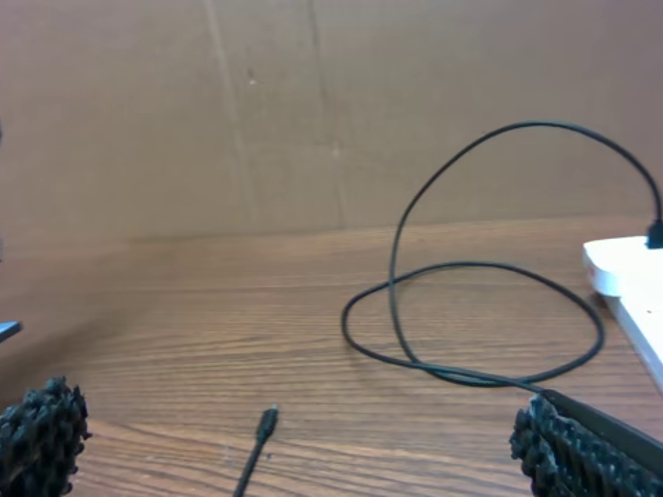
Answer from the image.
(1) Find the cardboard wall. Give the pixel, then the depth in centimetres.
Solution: (x=287, y=112), 60.8 centimeters
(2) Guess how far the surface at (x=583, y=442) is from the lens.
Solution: Depth: 8.0 centimeters.
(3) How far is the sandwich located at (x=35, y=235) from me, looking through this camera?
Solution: I don't see the sandwich anywhere in the frame.
